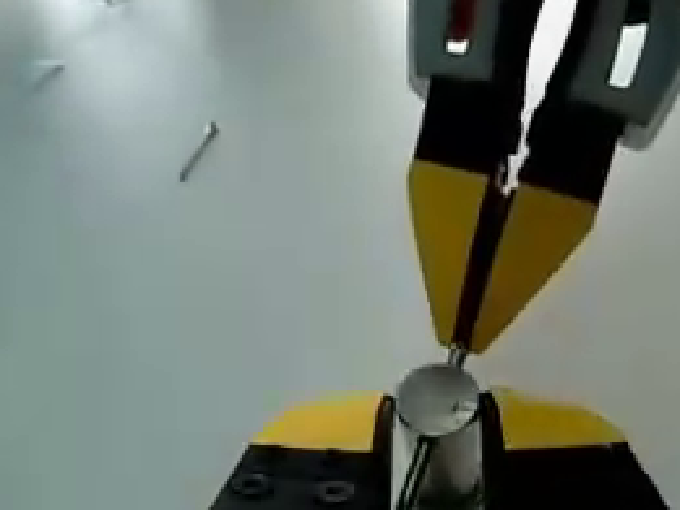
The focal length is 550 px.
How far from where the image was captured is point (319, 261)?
25.0 centimetres

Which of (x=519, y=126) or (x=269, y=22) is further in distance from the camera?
(x=269, y=22)

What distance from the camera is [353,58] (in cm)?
38.2

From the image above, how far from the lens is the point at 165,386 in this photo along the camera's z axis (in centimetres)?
21.5

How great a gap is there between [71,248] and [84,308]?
4.9cm

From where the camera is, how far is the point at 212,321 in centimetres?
23.4

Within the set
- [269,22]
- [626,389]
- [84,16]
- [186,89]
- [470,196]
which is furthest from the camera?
[84,16]

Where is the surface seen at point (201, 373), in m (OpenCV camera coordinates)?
(-0.057, 0.049, 0.217)

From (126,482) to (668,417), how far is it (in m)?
0.20

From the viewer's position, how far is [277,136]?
1.063ft

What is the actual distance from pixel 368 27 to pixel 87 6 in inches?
16.50

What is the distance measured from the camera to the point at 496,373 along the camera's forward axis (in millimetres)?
196

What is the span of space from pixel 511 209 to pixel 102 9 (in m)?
0.62

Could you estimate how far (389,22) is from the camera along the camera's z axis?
1.380ft

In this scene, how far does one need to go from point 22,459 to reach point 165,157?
20.1 cm

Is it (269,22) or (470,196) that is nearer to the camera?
(470,196)

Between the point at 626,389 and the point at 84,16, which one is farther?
the point at 84,16

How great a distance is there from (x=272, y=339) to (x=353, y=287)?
1.63 inches

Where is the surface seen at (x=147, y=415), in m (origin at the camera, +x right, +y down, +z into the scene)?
(-0.078, 0.066, 0.206)

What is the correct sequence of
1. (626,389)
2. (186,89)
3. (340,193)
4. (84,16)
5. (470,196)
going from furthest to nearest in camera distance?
(84,16)
(186,89)
(340,193)
(626,389)
(470,196)

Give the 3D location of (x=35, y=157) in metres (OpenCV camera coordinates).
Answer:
(-0.226, -0.060, 0.356)

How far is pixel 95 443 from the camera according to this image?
19.8 centimetres

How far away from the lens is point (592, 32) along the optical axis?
0.388 ft
